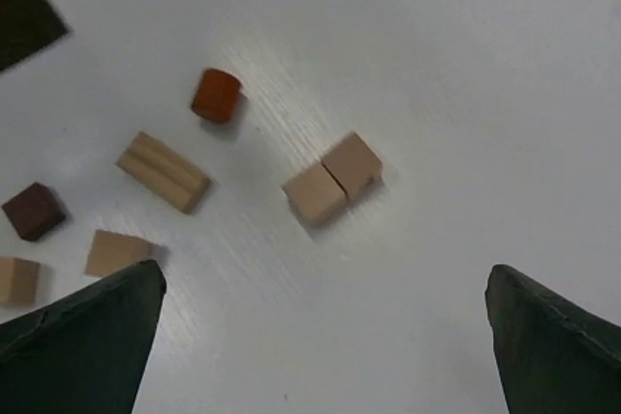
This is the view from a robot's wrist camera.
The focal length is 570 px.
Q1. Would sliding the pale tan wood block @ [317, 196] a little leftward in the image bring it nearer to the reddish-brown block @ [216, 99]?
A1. Yes

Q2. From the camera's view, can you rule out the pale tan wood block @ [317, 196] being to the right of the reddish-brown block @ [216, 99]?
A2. No

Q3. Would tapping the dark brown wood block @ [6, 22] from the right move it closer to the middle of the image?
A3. No

